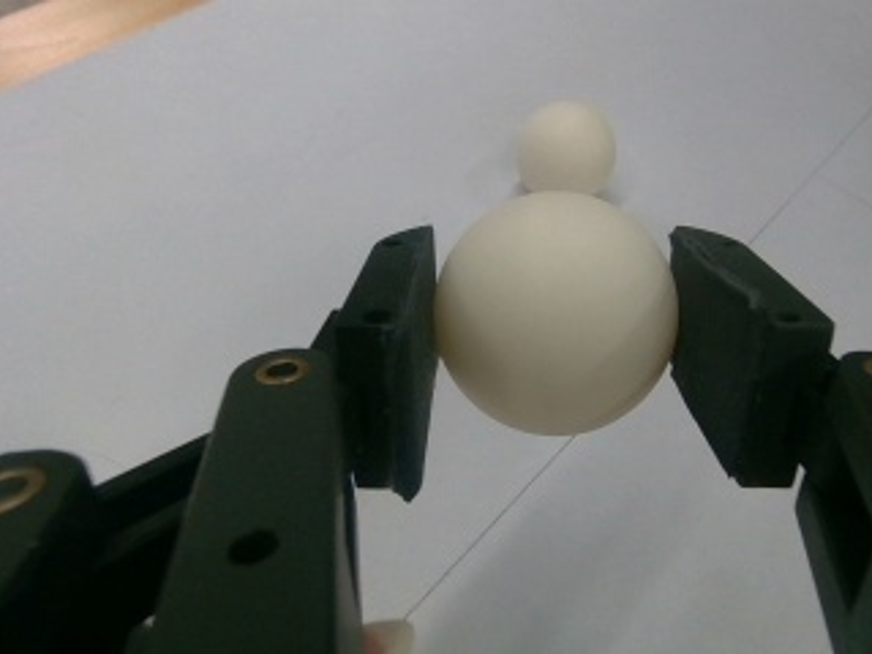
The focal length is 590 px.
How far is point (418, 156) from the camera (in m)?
0.261
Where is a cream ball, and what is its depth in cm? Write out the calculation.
Position in the image: (557, 314)
Edge pixels: (437, 313), (677, 313)
Size in the image = 677 - 437 = 240 px
Actual size ≈ 4.3 cm
Distance from the camera = focal length · actual size / size in the image = 590 · 4.3 / 240 = 10.6 cm
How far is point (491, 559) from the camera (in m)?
0.173
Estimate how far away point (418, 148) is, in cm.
26.3
